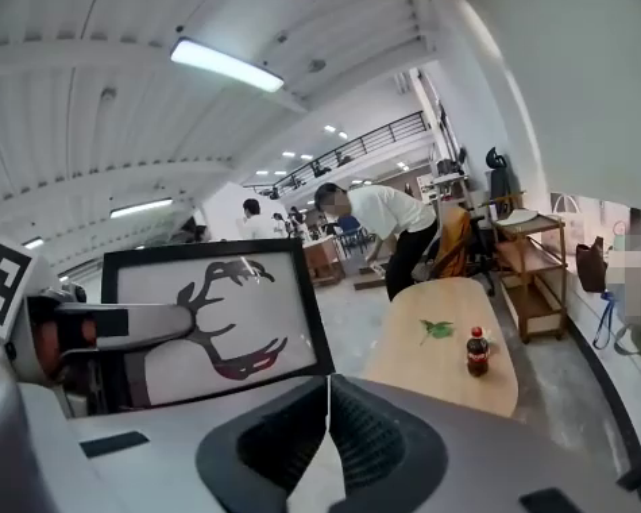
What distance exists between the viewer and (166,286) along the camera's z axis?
162mm

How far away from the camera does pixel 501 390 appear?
14.53 inches

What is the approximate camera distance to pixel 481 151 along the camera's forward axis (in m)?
1.948

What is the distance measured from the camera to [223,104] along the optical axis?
2247 millimetres

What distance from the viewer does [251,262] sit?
0.205m

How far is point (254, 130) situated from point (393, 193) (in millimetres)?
2952

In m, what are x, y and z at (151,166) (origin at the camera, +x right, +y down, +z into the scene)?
(-2.603, -1.438, 2.593)

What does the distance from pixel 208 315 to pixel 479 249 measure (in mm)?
2019

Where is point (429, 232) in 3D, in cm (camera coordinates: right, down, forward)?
(75.0, -17.3, 131.3)

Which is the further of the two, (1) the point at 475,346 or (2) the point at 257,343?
(1) the point at 475,346

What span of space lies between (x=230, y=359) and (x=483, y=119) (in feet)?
8.463

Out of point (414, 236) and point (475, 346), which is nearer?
point (475, 346)

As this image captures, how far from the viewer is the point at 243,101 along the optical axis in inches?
93.01

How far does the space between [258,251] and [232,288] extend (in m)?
0.046

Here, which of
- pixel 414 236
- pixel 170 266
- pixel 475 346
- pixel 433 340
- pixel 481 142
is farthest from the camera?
pixel 481 142

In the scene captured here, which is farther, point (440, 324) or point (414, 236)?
point (414, 236)

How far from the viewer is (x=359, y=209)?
139.8 centimetres

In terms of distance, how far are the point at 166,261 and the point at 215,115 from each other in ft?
10.537

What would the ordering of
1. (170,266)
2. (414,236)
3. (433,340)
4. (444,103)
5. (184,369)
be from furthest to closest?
(444,103), (414,236), (433,340), (170,266), (184,369)

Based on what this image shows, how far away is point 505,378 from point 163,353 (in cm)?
75.3

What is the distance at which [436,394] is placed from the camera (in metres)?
0.463

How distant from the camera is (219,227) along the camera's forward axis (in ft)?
16.348

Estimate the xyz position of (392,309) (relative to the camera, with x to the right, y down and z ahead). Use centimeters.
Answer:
(38.8, 28.6, 104.8)
